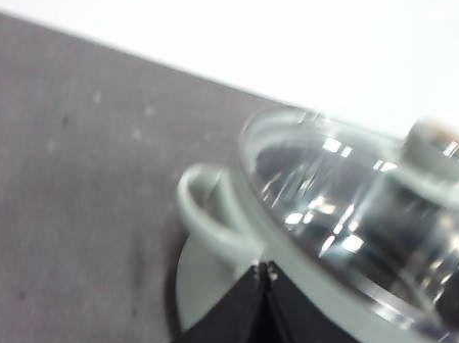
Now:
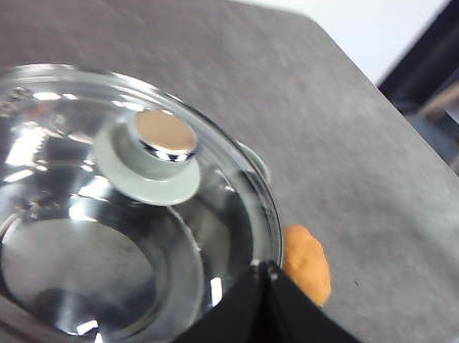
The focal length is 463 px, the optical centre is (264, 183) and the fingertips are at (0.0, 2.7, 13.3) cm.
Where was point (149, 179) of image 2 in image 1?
[433, 175]
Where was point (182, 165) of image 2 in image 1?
out of view
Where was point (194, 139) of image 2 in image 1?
out of view
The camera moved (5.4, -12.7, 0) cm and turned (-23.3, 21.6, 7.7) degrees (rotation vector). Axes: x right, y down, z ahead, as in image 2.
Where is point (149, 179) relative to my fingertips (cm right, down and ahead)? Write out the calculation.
Match in image 1: (433, 175)
Lens distortion: small
Corrected for the turn = (433, 175) rotated by (23.3, -21.6, -7.7) degrees = (241, -33)
Shift in y = -33 - 179 = -212 px
Pixels from centre = -33 - 183 = -216 px
Depth = (focal length * move down - pixels from centre * move ahead) / shift = (463 * (-12.7) - (-216) * 0) / (-212) = (-5880.1 - 0) / (-212) = -5880.1 / (-212) = 27.7 cm
Right of the camera = (x - centre x) * depth / focal length = (149 - 264) * 27.7 / 463 = -6.9 cm
Down from the camera = (y - centre y) * depth / focal length = (179 - 183) * 27.7 / 463 = -0.2 cm
Offset = (right, down, depth) - fingertips = (-6.9, -0.2, 27.7) - (0.0, 2.7, 13.3) = (-6.9, -2.9, 14.4) cm
Is that point where the fingertips would close? no
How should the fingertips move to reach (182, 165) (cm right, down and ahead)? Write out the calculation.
Match in image 1: out of view, so can't triangulate
Depth by eye ≈ 28.5 cm
Right of the camera = (x - centre x) * depth / focal length = (182 - 264) * 28.5 / 463 = -5.0 cm
Down from the camera = (y - centre y) * depth / focal length = (165 - 183) * 28.5 / 463 = -1.1 cm
Offset = (right, down, depth) - fingertips = (-5.0, -1.1, 28.5) - (0.0, 2.7, 13.3) = (-5.0, -3.8, 15.2) cm
Is that point where the fingertips would close? no
